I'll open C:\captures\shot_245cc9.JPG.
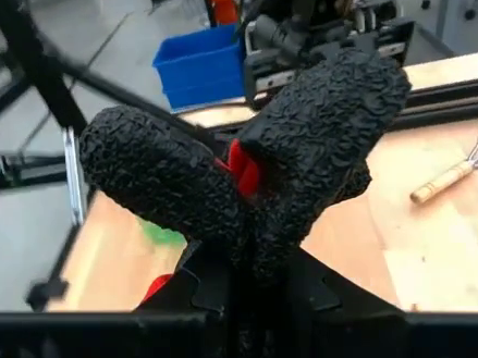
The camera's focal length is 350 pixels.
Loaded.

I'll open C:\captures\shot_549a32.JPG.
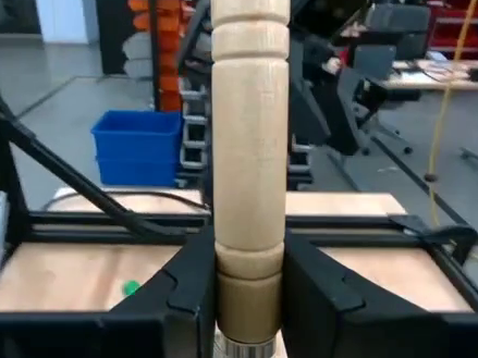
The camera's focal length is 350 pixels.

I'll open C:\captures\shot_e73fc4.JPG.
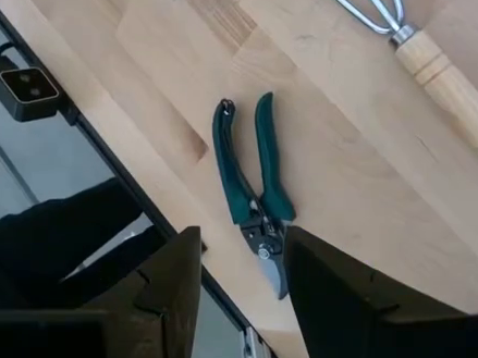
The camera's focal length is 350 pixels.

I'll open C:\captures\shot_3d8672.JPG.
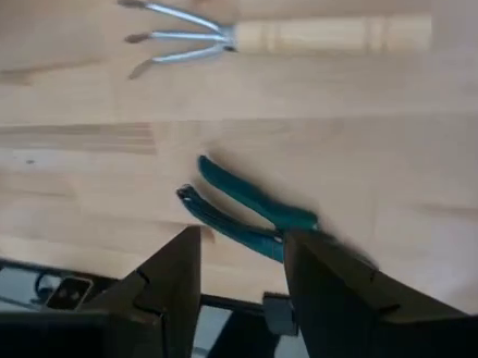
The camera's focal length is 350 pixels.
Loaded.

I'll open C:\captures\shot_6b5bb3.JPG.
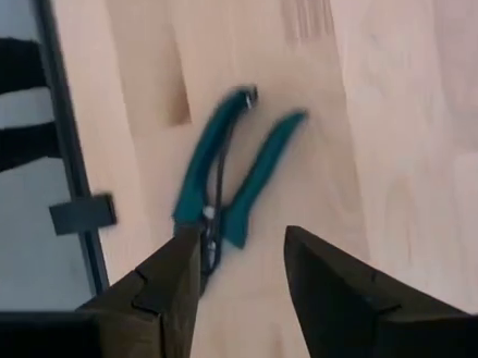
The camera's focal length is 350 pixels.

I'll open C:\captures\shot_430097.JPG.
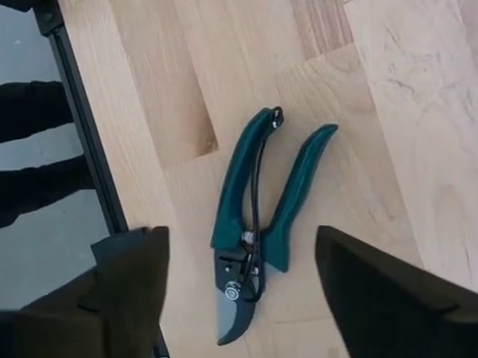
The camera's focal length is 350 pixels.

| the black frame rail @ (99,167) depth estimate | 266 millimeters. |
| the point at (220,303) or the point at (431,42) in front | The point at (431,42). |
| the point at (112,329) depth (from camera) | 60 millimeters. |
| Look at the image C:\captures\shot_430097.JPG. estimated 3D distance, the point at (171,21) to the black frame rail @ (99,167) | 122 millimeters. |
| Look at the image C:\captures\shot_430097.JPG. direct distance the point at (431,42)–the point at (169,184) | 172 millimeters. |
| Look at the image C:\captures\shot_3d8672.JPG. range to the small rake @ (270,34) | 187 millimeters. |
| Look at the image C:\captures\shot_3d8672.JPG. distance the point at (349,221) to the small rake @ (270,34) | 136 millimeters. |
